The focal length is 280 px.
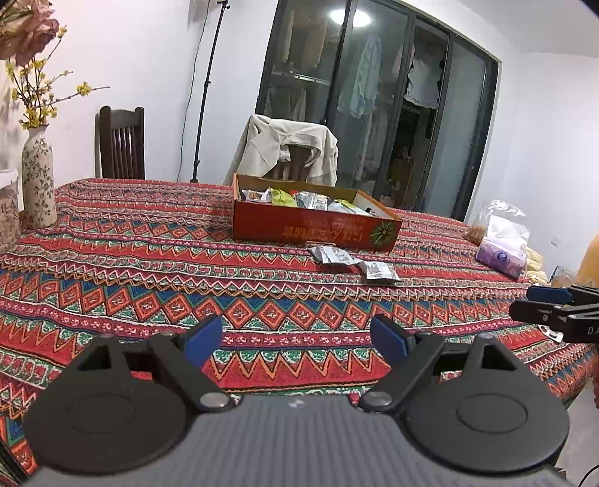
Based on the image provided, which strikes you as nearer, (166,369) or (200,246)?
(166,369)

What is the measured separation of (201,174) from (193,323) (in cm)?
174.0

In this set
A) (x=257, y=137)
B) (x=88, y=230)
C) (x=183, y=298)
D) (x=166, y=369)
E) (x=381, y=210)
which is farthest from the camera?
(x=257, y=137)

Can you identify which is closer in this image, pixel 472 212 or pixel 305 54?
pixel 305 54

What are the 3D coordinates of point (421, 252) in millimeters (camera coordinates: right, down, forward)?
(269, 6, 568)

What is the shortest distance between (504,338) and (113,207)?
74.8 cm

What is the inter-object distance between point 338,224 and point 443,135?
2.377 m

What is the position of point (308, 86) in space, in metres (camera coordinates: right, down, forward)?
(0.083, -1.295, 1.955)

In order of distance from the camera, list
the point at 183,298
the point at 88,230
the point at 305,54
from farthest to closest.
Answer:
1. the point at 305,54
2. the point at 88,230
3. the point at 183,298

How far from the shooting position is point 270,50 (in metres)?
1.649

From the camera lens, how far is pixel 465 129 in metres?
2.196

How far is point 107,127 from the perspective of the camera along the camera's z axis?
679 mm

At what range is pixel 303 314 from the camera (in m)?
0.315

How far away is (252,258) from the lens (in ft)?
1.361

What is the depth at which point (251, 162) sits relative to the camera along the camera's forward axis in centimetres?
131.2

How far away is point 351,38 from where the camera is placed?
180.4cm

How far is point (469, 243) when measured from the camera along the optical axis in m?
0.722

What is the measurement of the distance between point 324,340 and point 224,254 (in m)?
0.204

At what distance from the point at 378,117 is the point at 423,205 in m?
0.959

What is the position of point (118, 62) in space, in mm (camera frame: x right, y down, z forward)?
(-628, -657, 664)

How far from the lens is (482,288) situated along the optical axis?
45.8cm

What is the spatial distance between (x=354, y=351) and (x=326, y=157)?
49.31 inches

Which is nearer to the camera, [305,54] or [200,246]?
[200,246]
